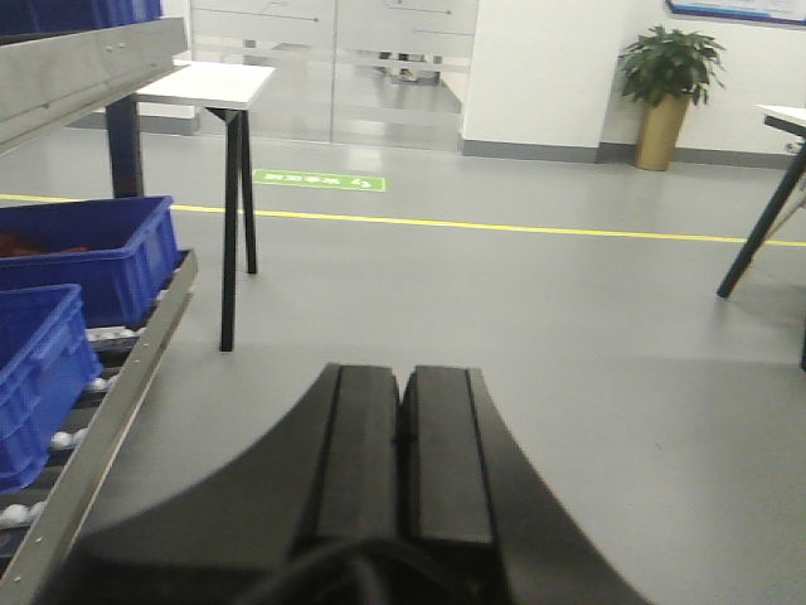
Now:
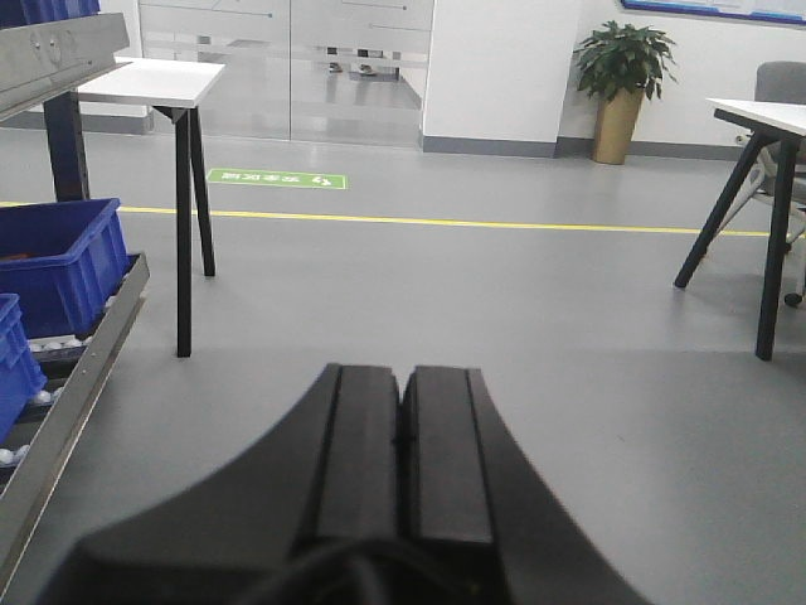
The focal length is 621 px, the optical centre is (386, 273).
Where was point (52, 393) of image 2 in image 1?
[107, 381]
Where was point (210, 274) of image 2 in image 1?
[253, 271]
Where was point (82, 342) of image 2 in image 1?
[135, 332]
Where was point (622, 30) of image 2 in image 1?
[669, 35]
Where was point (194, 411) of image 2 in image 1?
[236, 403]
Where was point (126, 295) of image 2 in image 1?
[176, 289]
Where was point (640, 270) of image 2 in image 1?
[682, 278]
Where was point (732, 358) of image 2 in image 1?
[776, 369]
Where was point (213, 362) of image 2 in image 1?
[254, 357]
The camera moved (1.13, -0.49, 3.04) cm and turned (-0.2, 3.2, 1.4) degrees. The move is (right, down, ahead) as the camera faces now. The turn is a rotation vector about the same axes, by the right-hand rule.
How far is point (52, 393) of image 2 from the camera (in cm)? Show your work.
Match in image 1: (107, 381)
Lens distortion: small
Corrected for the turn = (107, 381) rotated by (0.2, -3.2, -1.4) degrees = (67, 389)
Parallax in x = 67 − 52 = 15 px
Pixels from centre = 67 − 386 = -319 px
Depth = (focal length × move right − pixels from centre × move ahead) / parallax = (621 × 1.13 − (-319) × 3.04) / 15 = (701.73 − (-969.76)) / 15 = 1671.49 / 15 = 111.4 cm
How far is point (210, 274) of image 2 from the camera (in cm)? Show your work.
Match in image 1: (253, 271)
Lens distortion: small
Corrected for the turn = (253, 271) rotated by (0.2, -3.2, -1.4) degrees = (216, 273)
Parallax in x = 216 − 210 = 6 px, too small to triangulate
Estimated depth ≈ 231.8 cm
